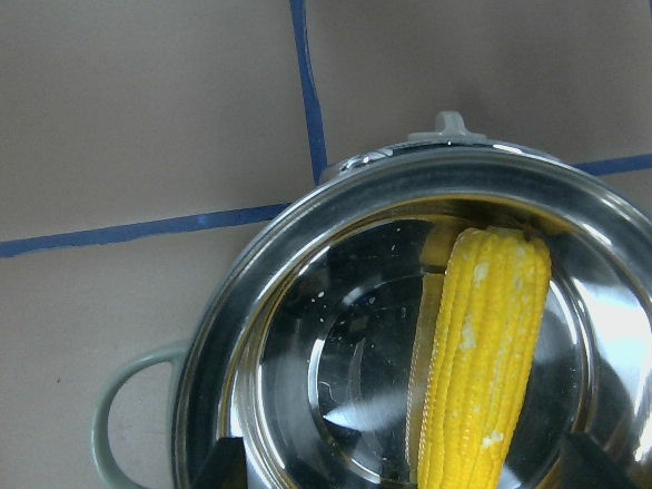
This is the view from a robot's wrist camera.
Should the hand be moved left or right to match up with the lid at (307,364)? Left
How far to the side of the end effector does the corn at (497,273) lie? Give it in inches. Right 2.1 in
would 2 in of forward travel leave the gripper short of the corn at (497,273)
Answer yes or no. Yes
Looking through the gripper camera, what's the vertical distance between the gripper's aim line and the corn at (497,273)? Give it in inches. Up 1.6 in
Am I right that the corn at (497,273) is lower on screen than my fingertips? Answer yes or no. No
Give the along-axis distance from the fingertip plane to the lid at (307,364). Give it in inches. 5.1 in
